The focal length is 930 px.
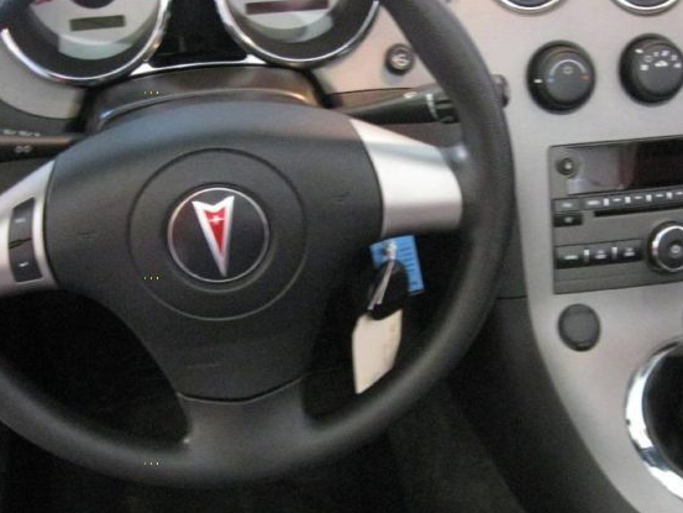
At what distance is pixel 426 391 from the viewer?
776 mm

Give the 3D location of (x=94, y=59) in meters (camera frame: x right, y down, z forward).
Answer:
(-0.24, -0.19, 0.91)

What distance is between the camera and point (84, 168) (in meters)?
0.76

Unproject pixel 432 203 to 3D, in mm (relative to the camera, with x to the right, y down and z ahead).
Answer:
(76, -44, 770)

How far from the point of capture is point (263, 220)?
0.75m

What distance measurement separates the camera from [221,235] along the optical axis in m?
0.74

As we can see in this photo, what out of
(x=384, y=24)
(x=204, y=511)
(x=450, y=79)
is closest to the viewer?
(x=450, y=79)

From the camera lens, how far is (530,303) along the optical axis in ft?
3.29

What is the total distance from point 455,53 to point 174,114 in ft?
0.78

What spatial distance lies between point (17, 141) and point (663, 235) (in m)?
0.65

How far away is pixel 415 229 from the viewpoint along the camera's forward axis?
0.79 meters

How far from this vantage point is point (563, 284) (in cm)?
100

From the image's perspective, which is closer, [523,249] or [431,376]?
[431,376]

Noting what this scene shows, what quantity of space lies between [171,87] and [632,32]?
492 millimetres

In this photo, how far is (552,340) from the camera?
1001 millimetres

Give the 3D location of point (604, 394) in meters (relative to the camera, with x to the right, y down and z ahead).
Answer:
(0.28, 0.15, 0.99)

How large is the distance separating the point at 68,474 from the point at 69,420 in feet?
2.27

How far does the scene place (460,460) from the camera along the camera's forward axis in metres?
1.46

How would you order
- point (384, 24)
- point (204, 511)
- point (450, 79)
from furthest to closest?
point (204, 511)
point (384, 24)
point (450, 79)

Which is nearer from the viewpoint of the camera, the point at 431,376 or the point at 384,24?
the point at 431,376

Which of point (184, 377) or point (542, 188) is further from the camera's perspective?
point (542, 188)

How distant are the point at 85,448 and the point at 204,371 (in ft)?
0.36

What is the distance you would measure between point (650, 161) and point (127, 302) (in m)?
0.58
